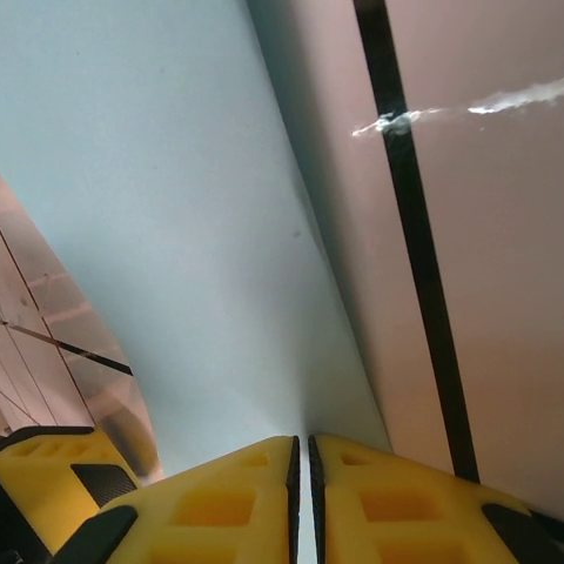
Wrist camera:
How far is the paper at (159, 212) from my fingertips? Tell me briefly.
The gap from the gripper tips to the paper at (159, 212) is around 2.3 inches.
